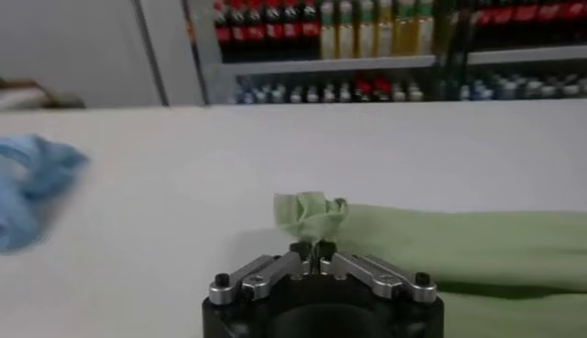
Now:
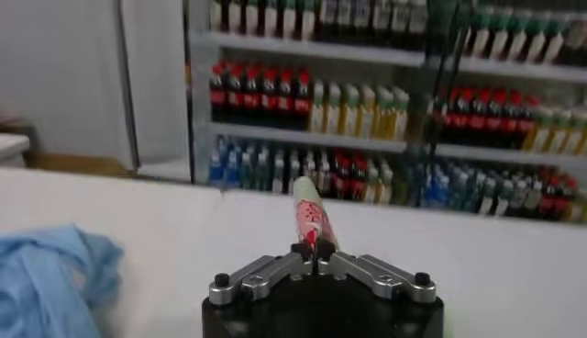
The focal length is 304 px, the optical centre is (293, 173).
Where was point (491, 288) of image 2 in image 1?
[486, 164]
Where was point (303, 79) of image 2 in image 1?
[308, 1]
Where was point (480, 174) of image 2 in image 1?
[533, 82]
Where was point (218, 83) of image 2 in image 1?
[221, 19]
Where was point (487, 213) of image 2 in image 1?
hidden
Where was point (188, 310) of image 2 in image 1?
[132, 199]
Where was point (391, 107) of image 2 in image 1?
[412, 15]
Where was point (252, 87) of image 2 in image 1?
[256, 18]
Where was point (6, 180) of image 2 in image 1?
[11, 120]
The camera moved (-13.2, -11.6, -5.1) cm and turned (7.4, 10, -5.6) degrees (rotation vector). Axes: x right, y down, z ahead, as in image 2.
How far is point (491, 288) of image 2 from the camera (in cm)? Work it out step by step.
In image 1: (486, 164)
Lens distortion: small
Without the rotation = (486, 164) rotated by (-7.4, -10, 5.6) degrees = (418, 217)
Disparity in x = 418 - 491 = -73 px
Pixels from centre = 418 - 293 = 125 px
Depth = (focal length × move right - pixels from centre × move ahead) / disparity = (304 × (-13.2) - 125 × (-5.1)) / (-73) = (-4012.8 - (-637.5)) / (-73) = -3375.3 / (-73) = 46.2 cm
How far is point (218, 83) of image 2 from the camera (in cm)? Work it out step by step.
In image 1: (221, 19)
Lens distortion: small
Without the rotation = (221, 19) rotated by (-7.4, -10, 5.6) degrees = (182, 50)
Disparity in x = 182 - 218 = -36 px
Pixels from centre = 182 - 293 = -111 px
Depth = (focal length × move right - pixels from centre × move ahead) / disparity = (304 × (-13.2) - (-111) × (-5.1)) / (-36) = (-4012.8 - 566.1) / (-36) = -4578.9 / (-36) = 127.2 cm
